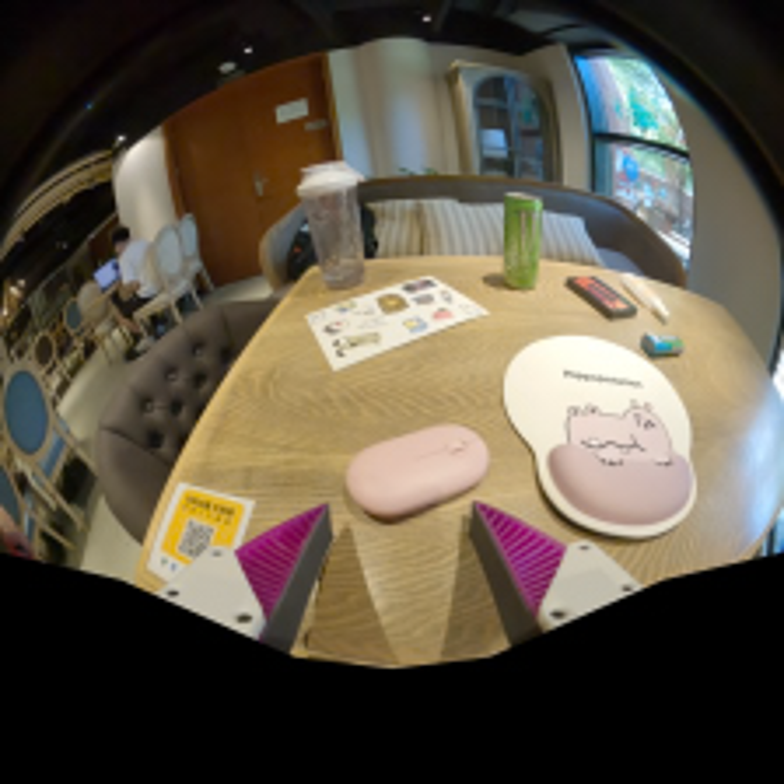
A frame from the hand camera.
<question>How far does the pink mouse extend at its longest?</question>
<answer>0.104m</answer>
<question>From the table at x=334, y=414, how far is the pink mouse at x=421, y=470?</question>
<answer>0.111m</answer>
<question>I need to know which of the pink mouse and the table is farther from the camera.</question>
<answer>the table</answer>
